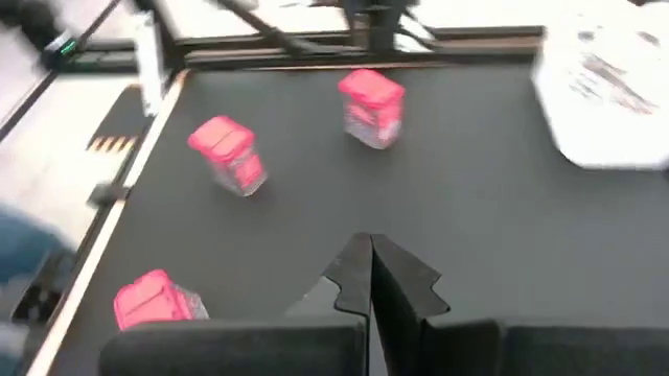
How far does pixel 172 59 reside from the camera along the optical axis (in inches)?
23.57

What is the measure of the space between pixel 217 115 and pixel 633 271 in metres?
0.571

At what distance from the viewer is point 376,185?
0.438 meters

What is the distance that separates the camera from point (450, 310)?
6.0cm

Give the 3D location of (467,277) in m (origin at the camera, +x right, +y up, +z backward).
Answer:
(0.141, -0.094, -0.363)

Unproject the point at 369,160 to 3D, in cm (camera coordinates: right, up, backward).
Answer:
(4.4, 4.0, -46.1)

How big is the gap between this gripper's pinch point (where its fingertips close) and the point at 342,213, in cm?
31.0

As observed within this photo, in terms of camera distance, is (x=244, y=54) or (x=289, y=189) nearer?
(x=289, y=189)

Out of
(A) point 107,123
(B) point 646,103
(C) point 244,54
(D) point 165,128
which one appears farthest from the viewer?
(A) point 107,123

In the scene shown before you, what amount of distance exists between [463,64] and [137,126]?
54.1cm

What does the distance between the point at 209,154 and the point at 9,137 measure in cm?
210.0

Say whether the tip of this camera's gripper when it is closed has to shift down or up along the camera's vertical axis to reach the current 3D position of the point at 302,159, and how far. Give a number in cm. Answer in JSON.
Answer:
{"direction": "up", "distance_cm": 6.0}

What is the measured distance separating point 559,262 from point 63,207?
1.817m

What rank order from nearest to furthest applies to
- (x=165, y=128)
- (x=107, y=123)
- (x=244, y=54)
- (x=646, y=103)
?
(x=646, y=103) → (x=165, y=128) → (x=244, y=54) → (x=107, y=123)

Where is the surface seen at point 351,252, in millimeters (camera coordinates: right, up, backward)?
(4, -16, -89)

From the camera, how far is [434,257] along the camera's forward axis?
37.8cm

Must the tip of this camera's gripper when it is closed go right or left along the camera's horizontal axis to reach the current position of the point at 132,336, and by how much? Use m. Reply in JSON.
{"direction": "left", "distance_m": 0.031}

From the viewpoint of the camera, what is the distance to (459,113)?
49.3 centimetres

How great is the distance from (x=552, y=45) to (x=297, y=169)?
0.392 metres

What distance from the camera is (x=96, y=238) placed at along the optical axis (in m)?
0.431

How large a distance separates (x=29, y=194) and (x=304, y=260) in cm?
177.9

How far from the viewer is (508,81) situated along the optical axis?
1.701ft

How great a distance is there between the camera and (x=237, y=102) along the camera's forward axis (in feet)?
1.804

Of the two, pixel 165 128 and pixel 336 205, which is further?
pixel 165 128

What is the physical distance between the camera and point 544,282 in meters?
0.353

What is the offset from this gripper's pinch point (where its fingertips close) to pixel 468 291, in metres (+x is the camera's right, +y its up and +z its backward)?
(0.128, -0.089, -0.245)
